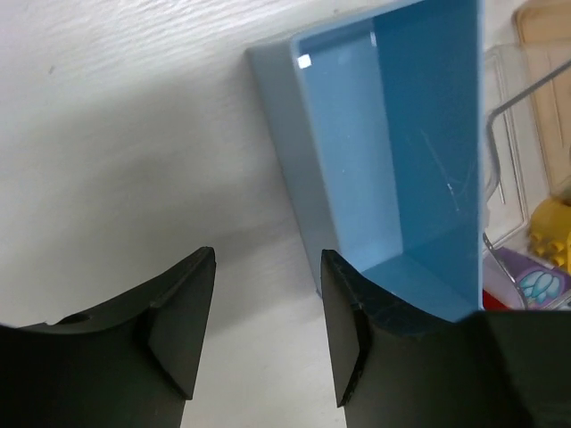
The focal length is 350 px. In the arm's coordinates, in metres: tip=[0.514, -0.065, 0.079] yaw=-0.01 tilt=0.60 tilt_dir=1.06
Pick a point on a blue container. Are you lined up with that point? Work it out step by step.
Blue container: pixel (371, 94)
Spot straight below the gripper: (237, 210)
Gap right in the picture: about 0.081 m
Gap up in the picture: about 0.063 m
Picture right, in the arm's axes = (cos(yaw), sin(yaw)) = (cos(-0.01), sin(-0.01)) = (1.000, -0.010)
Picture up, in the arm's axes = (-sin(yaw), cos(yaw)) = (0.010, 1.000)
Move = gap right * picture right + gap up * picture up = 0.081 * (1.000, -0.010) + 0.063 * (0.010, 1.000) = (0.082, 0.062) m
Goal = tip + move = (0.514, -0.065) + (0.082, 0.062) = (0.596, -0.003) m
Distance to move = sqrt(0.082^2 + 0.062^2) = 0.103 m
Lined up (within 0.02 m)? 0.103 >= 0.02, so no
